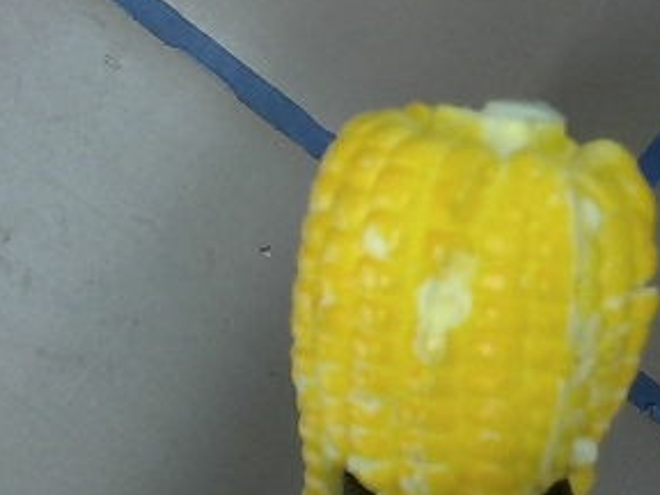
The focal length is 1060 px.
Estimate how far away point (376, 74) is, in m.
0.333
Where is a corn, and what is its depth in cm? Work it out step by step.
Location: (477, 303)
Endpoints: (299, 401), (619, 401)
Span in the image = 619 - 299 = 320 px
Real span ~ 4.2 cm
Distance = focal length * real span / span in the image = 1060 * 4.2 / 320 = 13.9 cm
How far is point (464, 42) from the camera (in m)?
0.332
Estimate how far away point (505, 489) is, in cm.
13.1
